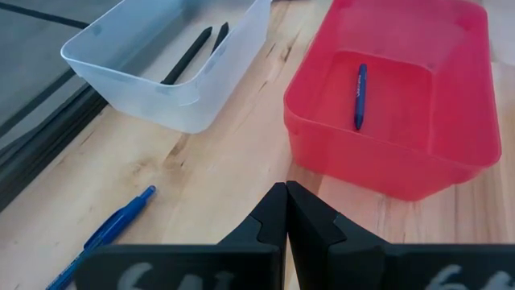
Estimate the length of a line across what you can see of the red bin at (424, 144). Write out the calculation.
Actual size: about 13.4 cm
Edge pixels: (284, 100), (494, 100)
Apparent size = 494 - 284 = 210 px
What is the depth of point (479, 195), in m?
0.199
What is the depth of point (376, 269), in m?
0.039
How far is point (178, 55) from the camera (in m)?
0.303
